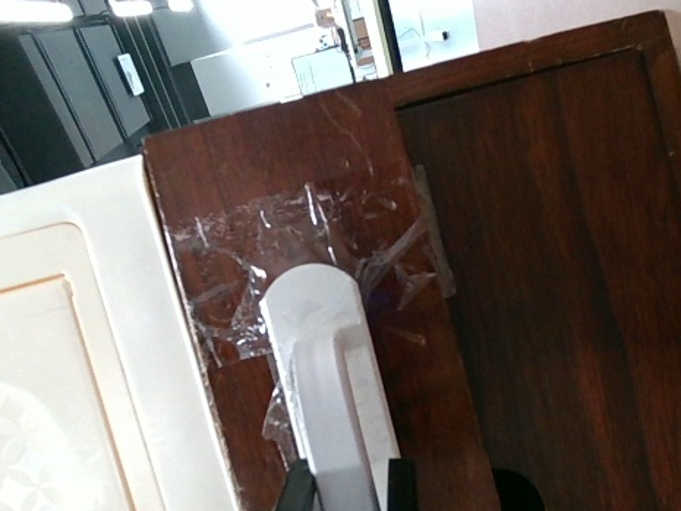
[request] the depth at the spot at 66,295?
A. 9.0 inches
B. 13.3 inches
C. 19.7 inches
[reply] A. 9.0 inches
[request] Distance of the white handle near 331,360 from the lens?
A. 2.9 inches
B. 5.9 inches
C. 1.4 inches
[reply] B. 5.9 inches
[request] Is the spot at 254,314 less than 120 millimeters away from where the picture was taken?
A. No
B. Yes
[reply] A. No
